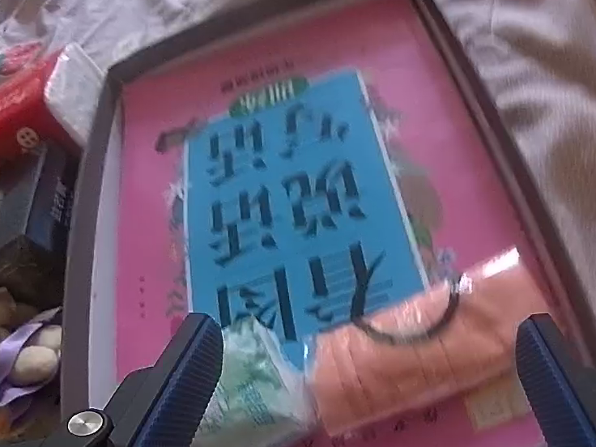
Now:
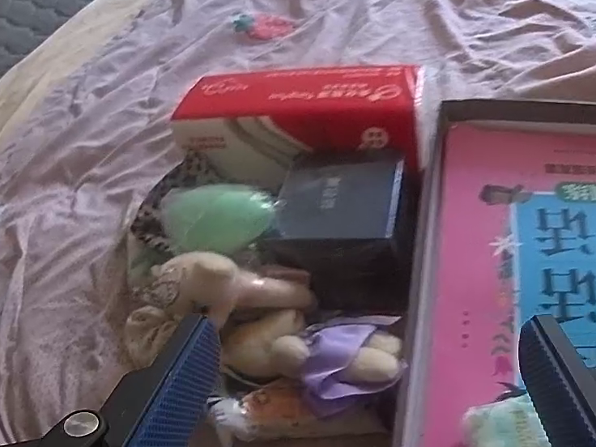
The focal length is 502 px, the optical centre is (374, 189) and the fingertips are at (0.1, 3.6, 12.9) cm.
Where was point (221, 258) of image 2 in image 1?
out of view
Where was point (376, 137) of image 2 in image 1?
[27, 136]
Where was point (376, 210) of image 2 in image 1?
[20, 209]
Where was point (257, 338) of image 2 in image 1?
out of view
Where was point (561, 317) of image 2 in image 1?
[230, 254]
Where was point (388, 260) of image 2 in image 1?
[45, 252]
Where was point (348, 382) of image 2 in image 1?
[17, 385]
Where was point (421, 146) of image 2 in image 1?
[71, 126]
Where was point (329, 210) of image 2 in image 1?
out of view
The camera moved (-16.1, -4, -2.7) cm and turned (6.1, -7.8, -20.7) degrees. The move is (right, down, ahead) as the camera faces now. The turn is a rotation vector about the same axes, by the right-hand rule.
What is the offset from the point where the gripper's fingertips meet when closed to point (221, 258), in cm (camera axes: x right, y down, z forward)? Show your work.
Same point in image 1: out of view, so can't triangulate
Depth by eye: about 24.4 cm
Right of the camera: about -7.7 cm
Down from the camera: about 3.5 cm
Offset = (right, down, depth) - fingertips = (-7.7, 3.5, 24.4) - (0.1, 3.6, 12.9) = (-7.8, -0.1, 11.5) cm
If I closed now, would that point be between the fingertips? no
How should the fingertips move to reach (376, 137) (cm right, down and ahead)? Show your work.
Same point in image 1: (27, 136)
Lens distortion: too large to triangulate
Depth by eye: about 31.8 cm
Right of the camera = (x - centre x) * depth / focal length = (376 - 374) * 31.8 / 502 = 0.1 cm
Down from the camera = (y - centre y) * depth / focal length = (137 - 189) * 31.8 / 502 = -3.3 cm
Offset = (right, down, depth) - fingertips = (0.1, -3.3, 31.8) - (0.1, 3.6, 12.9) = (0.0, -6.9, 18.9) cm
If I closed now, would that point be between the fingertips? no
